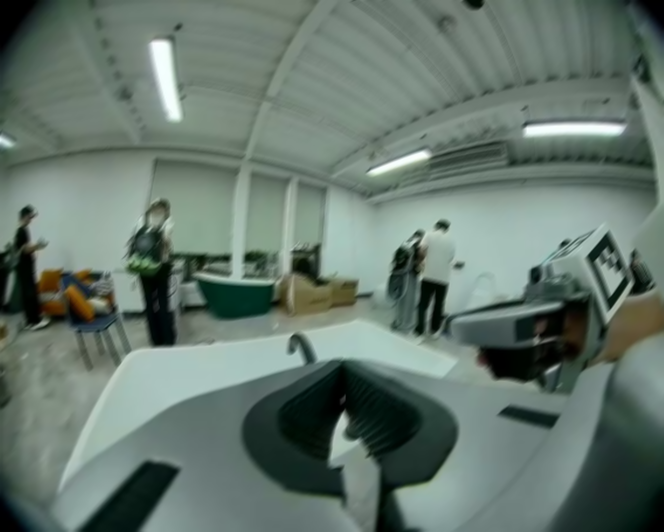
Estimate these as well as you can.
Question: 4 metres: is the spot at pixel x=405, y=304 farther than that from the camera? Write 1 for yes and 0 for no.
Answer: 0

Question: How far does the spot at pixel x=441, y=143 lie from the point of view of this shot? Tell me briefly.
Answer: Around 2.06 metres.

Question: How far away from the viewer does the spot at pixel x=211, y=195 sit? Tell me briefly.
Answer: Close to 2.58 metres.

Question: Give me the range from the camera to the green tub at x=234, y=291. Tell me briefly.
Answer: 2.24 metres from the camera.

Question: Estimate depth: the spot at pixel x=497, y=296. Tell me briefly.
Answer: 2.07 metres.

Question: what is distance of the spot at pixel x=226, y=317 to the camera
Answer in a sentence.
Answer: Its depth is about 2.30 metres.

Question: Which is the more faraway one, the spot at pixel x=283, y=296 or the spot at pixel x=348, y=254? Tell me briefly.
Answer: The spot at pixel x=348, y=254, by depth.

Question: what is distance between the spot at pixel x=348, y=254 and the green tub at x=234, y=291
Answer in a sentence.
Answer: They're about 2.55 metres apart.

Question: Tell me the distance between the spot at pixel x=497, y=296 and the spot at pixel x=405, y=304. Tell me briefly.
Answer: Straight line: 1.56 metres.

